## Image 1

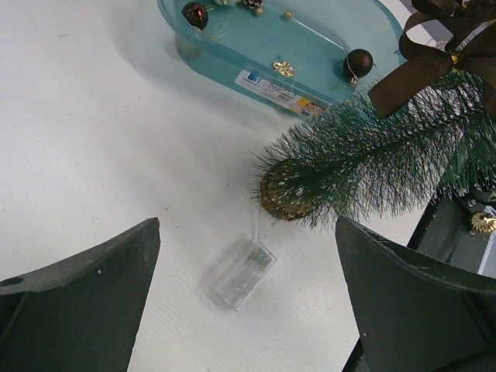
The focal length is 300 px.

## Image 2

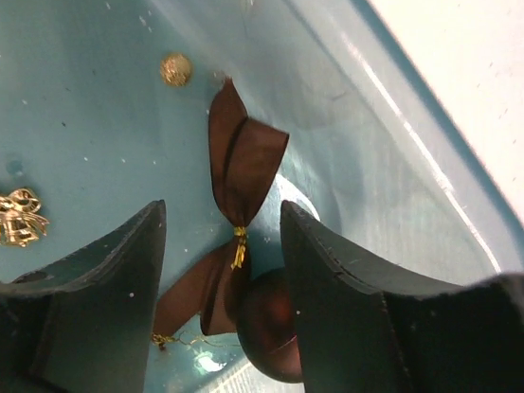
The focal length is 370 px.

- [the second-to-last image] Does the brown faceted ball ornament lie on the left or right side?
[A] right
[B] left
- [A]
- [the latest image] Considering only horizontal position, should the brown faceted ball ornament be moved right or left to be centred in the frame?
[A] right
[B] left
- [A]
